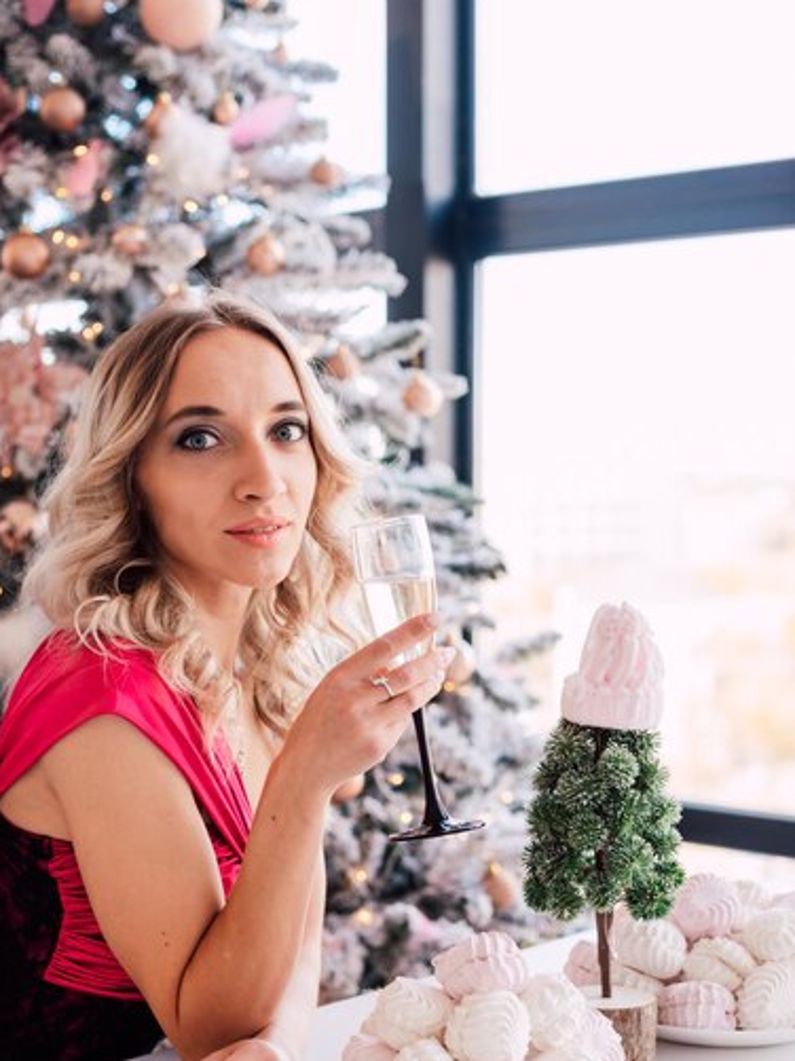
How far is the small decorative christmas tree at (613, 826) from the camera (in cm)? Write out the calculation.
Opposite edges: (606, 606), (606, 999)
Real size ≈ 37.6 cm
Size in the image = 999 − 606 = 393 px
Focal length ≈ 1610 px
Depth = focal length × real size / size in the image = 1610 × 37.6 / 393 = 154.0 cm
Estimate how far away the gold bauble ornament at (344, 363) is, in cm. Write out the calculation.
Opposite edges: (341, 344), (341, 381)
Real size ≈ 7.7 cm
Size in the image = 381 − 344 = 37 px
Depth = focal length × real size / size in the image = 1610 × 7.7 / 37 = 335.1 cm
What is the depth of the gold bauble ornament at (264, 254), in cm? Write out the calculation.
Opposite edges: (265, 232), (264, 276)
Real size ≈ 8.9 cm
Size in the image = √((265 − 264)² + (276 − 232)²) = 44 px
Depth = focal length × real size / size in the image = 1610 × 8.9 / 44 = 325.7 cm
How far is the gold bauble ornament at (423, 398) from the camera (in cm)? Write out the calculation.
Opposite edges: (423, 370), (423, 419)
Real size ≈ 10.4 cm
Size in the image = 419 − 370 = 49 px
Depth = focal length × real size / size in the image = 1610 × 10.4 / 49 = 341.7 cm
